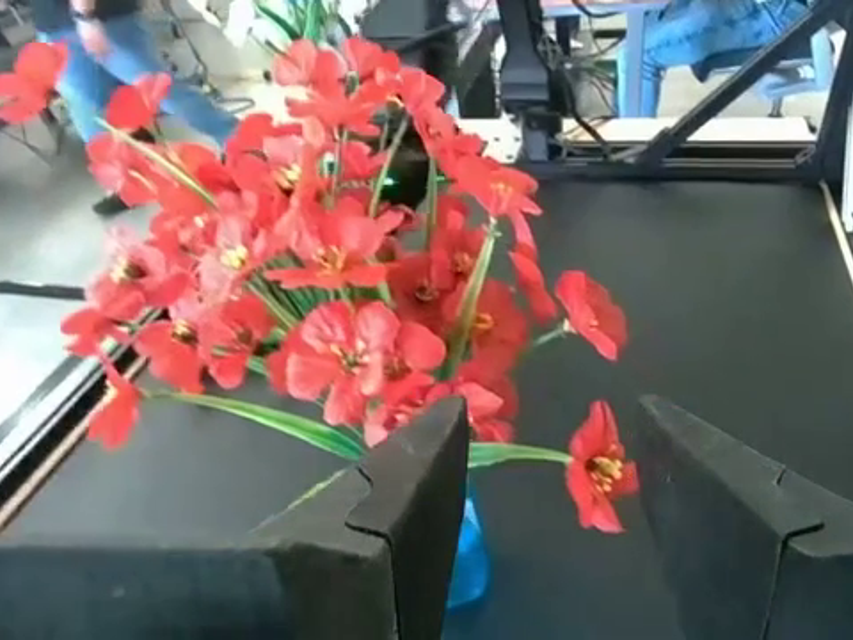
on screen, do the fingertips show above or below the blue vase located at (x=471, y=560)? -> The fingertips appear above the blue vase located at (x=471, y=560) in the picture.
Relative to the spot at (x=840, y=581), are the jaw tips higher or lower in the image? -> The jaw tips are higher in the image.
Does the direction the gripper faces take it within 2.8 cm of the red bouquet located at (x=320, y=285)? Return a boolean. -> false
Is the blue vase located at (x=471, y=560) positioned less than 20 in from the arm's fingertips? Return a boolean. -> true
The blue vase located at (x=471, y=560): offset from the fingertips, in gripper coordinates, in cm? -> Move 3 cm left, 21 cm down and 19 cm forward.
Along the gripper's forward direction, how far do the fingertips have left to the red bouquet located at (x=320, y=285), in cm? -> Around 5 cm forward.
